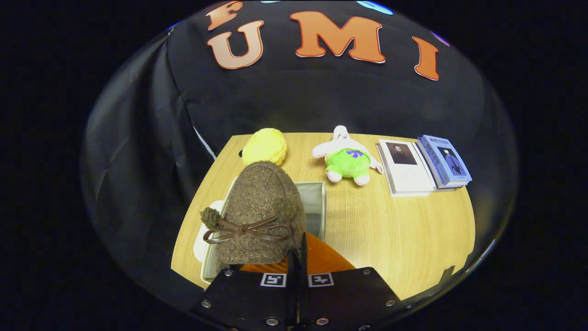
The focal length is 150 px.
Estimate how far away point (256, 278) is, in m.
0.061
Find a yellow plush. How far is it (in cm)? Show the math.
Pixel: (266, 147)
Edge pixels: (244, 146), (286, 147)
Size in the image = sqrt((286 - 244)**2 + (147 - 146)**2) = 42 px
Real size ~ 14.4 cm
Distance from the camera = focal length * real size / size in the image = 150 * 14.4 / 42 = 51.4 cm
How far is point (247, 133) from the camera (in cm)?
81.7
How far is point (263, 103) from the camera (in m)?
0.650
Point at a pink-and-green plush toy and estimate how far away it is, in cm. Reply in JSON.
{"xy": [350, 161], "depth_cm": 39.2}
